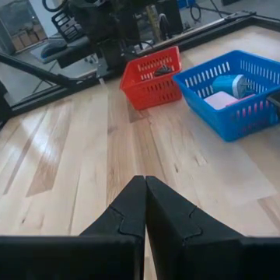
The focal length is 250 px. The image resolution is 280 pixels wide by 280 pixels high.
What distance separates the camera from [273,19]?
0.605 meters

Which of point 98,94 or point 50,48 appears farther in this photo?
point 50,48

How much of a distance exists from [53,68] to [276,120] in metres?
0.929

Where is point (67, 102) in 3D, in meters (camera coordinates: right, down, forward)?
(-0.198, -0.102, 0.672)

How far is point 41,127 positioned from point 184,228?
1.905 feet

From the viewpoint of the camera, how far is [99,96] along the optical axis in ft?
2.030

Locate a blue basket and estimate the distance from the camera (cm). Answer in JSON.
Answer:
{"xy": [236, 93], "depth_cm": 37.5}

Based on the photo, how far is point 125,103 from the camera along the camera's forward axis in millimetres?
540

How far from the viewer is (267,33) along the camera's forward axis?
1.924 ft

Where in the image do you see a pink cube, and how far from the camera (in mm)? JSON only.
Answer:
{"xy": [221, 99], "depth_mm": 360}

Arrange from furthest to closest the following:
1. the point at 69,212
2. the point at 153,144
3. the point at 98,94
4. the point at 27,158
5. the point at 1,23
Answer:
the point at 1,23 → the point at 98,94 → the point at 27,158 → the point at 153,144 → the point at 69,212

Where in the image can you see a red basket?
[151, 78]

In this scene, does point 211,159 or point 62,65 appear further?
point 62,65

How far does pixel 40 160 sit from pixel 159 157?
0.778 ft

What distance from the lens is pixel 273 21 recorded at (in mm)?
592

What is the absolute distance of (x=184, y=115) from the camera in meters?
0.419

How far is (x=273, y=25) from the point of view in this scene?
1.944ft

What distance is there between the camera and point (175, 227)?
0.212 ft

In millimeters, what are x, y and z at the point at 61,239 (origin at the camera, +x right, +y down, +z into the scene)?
(-11, 14, 35)

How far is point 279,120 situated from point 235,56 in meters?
0.149
